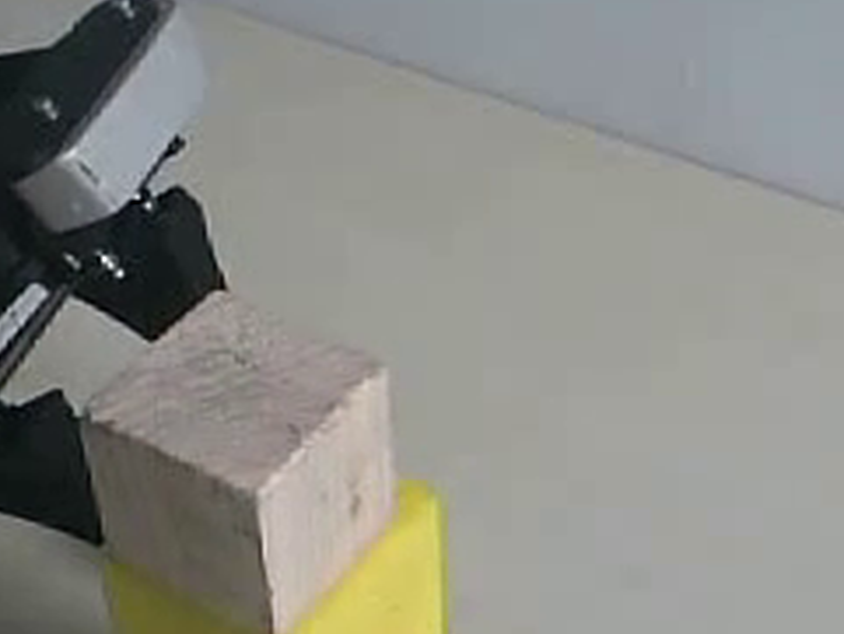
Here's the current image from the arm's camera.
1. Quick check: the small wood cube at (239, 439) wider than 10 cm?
Nope.
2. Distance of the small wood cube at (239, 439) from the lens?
37.1 cm.
